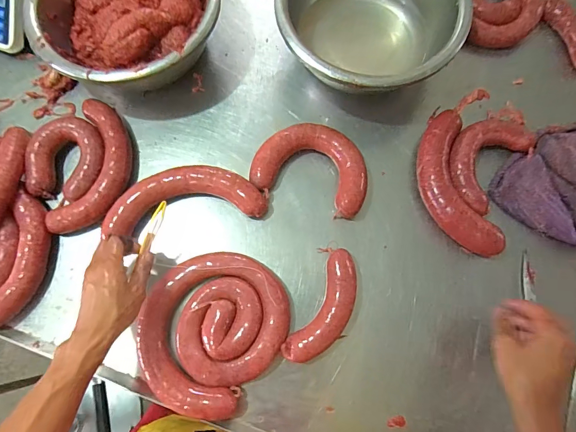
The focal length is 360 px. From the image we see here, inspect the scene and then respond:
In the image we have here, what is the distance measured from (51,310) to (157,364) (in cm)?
19.4

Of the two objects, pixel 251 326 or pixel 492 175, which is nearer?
pixel 251 326

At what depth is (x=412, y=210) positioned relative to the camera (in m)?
0.567

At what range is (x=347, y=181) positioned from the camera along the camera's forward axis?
53.1 cm

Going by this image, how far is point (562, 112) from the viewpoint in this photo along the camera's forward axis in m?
0.587

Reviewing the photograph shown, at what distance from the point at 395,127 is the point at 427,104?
7.8cm

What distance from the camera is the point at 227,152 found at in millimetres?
584

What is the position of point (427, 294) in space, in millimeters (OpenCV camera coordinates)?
(207, 116, 527)

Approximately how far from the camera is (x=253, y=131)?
0.600 meters

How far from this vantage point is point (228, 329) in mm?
492

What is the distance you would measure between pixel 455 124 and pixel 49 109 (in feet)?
2.199

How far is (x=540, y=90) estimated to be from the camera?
0.599 metres

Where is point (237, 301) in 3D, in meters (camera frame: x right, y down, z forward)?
(-0.070, 0.120, 0.501)

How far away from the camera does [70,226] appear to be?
53.4 cm

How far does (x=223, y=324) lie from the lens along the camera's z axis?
0.493 metres

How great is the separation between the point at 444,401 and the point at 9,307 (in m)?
0.627

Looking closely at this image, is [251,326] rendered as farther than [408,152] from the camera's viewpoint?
No

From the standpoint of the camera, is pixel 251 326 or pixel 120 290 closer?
pixel 120 290

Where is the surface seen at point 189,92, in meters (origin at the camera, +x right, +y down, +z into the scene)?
(-0.172, -0.217, 0.621)

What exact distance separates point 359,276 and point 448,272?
5.27 inches

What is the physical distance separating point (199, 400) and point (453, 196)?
0.451 m

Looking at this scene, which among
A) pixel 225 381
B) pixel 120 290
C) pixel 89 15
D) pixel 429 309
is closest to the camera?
pixel 120 290

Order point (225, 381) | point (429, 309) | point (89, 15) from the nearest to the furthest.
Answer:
point (225, 381) < point (429, 309) < point (89, 15)
